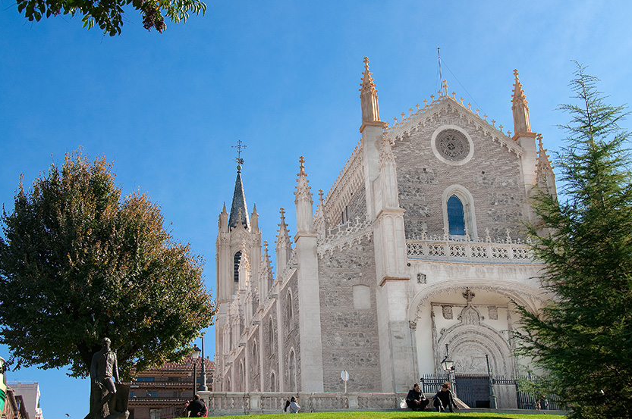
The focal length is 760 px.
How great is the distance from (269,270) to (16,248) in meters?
20.9

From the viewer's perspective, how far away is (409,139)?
3832cm

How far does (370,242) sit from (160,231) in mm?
10965

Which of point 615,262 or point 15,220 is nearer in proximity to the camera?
point 615,262

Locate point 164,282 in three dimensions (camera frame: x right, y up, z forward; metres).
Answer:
(-4.99, -2.40, 25.10)

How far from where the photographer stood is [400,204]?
120 ft

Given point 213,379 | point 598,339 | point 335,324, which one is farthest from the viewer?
point 213,379

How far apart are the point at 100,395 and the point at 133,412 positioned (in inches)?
1574

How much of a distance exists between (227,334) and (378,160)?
27443 millimetres

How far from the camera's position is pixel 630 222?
19.9 m

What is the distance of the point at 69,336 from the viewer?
22.8 m

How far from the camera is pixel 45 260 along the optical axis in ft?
79.9

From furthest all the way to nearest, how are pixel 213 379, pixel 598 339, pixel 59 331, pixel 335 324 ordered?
pixel 213 379
pixel 335 324
pixel 59 331
pixel 598 339

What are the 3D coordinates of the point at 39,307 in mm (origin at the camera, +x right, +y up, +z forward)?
(-8507, -3039, 23480)

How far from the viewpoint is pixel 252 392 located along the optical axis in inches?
966

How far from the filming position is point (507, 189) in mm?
38743

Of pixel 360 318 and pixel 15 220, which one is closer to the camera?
pixel 15 220

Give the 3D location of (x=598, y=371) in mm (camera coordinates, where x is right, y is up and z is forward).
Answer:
(6944, -3984, 18738)

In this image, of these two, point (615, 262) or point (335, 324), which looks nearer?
point (615, 262)

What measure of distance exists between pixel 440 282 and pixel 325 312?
202 inches

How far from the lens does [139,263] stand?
24784 mm

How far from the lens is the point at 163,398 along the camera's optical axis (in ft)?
190

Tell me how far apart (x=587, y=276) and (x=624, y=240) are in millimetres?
1283
